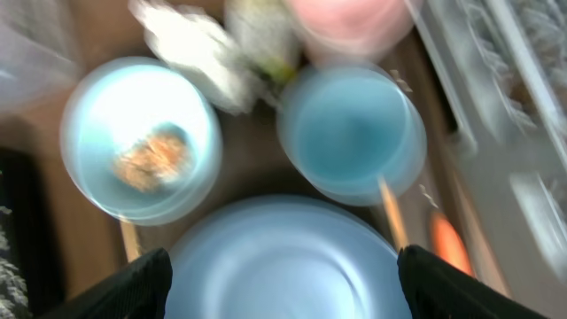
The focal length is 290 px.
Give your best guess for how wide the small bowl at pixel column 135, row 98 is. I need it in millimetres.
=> 120 millimetres
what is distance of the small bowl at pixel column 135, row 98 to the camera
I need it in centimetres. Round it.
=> 23 centimetres
